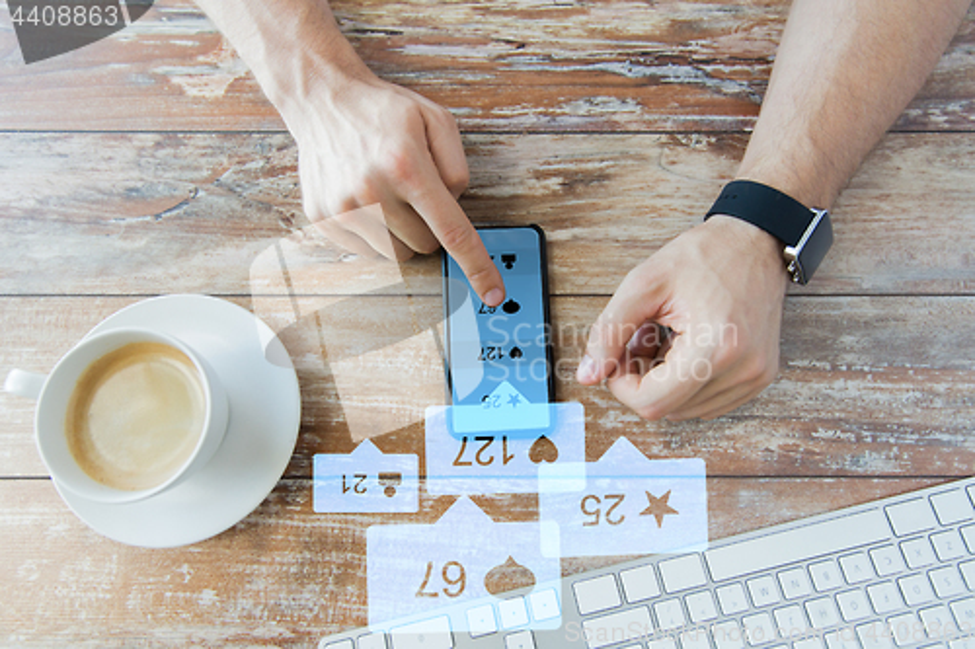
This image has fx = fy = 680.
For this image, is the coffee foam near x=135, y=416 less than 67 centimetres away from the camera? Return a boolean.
true
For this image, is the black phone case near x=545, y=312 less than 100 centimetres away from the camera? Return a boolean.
true
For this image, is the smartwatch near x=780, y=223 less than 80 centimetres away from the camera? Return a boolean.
true
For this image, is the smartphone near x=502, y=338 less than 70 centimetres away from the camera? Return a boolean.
true
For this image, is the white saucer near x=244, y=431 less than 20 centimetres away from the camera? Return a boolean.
false
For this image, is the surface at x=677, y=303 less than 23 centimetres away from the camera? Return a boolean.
false
